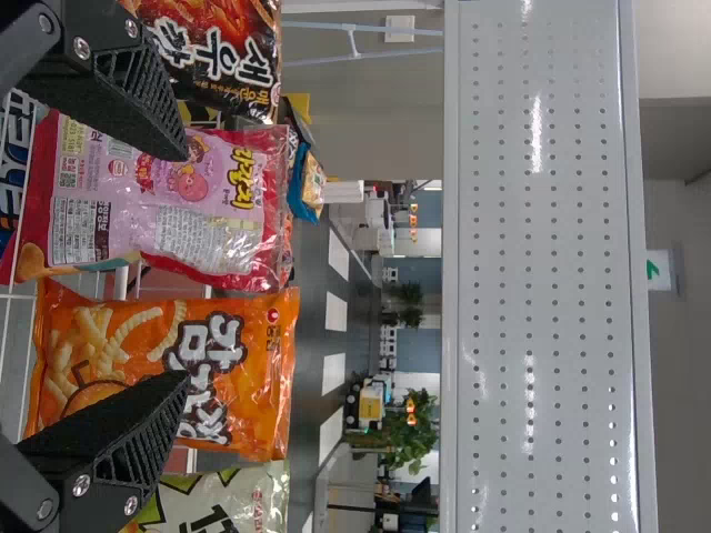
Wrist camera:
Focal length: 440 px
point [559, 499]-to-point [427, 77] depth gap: 132 centimetres
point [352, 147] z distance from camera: 204 centimetres
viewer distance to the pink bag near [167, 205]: 38 centimetres
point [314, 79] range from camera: 177 centimetres
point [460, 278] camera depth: 43 centimetres
